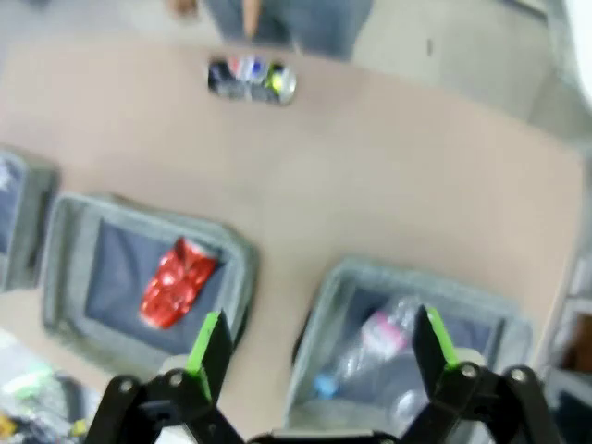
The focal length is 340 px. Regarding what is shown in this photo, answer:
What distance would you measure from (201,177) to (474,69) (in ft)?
4.730

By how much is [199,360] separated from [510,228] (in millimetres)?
455

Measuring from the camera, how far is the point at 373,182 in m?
0.429

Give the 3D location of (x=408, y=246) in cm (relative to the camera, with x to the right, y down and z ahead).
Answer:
(14.9, 2.2, 42.3)

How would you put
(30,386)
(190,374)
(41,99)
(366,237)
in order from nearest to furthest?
(190,374) → (366,237) → (41,99) → (30,386)

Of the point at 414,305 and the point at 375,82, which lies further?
the point at 375,82

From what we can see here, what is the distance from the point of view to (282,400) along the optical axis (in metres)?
0.433

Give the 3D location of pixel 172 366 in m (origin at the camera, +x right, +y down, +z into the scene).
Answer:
(-0.040, 0.046, 0.103)

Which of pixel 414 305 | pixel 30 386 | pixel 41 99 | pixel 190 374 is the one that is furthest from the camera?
pixel 30 386

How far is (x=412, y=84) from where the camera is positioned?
1.391ft

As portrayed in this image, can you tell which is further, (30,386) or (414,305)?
(30,386)

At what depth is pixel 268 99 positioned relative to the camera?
16.95 inches

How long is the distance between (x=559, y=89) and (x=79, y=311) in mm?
2054

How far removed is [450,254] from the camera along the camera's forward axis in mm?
418

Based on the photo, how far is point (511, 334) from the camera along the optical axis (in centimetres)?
36.5

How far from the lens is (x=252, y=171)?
44.2 cm

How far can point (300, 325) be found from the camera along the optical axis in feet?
1.421

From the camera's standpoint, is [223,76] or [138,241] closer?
[223,76]

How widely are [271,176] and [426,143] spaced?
0.696 feet

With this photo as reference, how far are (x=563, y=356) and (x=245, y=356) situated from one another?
1475 mm

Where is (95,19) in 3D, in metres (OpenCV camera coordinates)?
(-1.105, -1.174, 1.416)

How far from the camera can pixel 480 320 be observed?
1.333 feet

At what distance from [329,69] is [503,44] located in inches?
57.84
